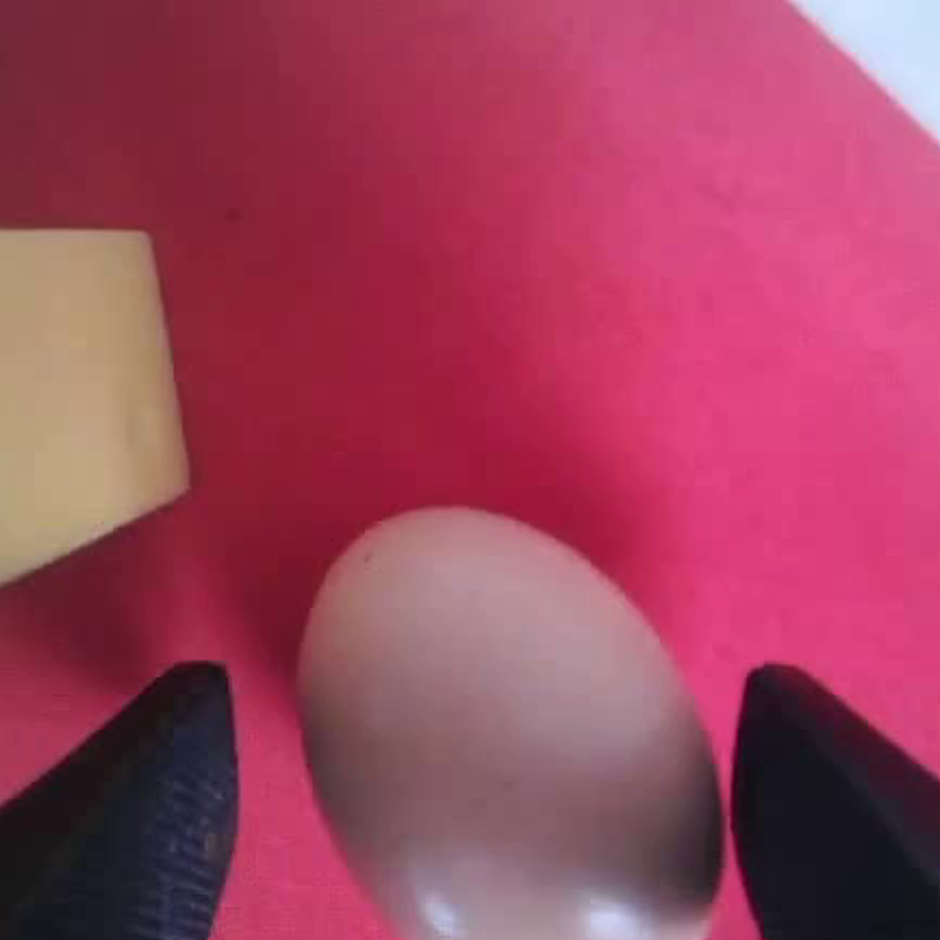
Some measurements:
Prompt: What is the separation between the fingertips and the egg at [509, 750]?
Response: 21 mm

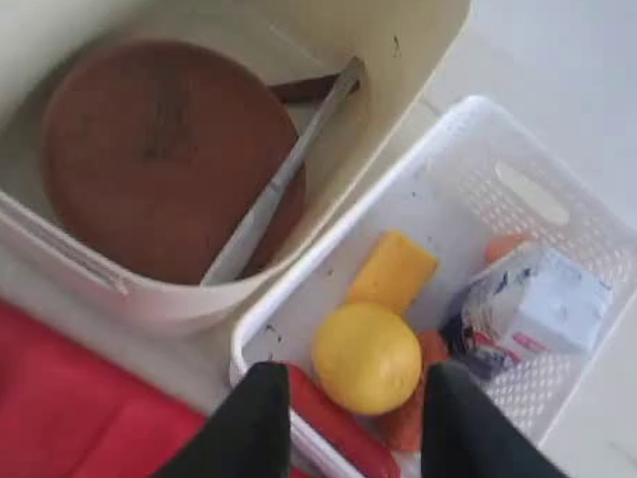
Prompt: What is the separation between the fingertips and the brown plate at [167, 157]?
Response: 301 mm

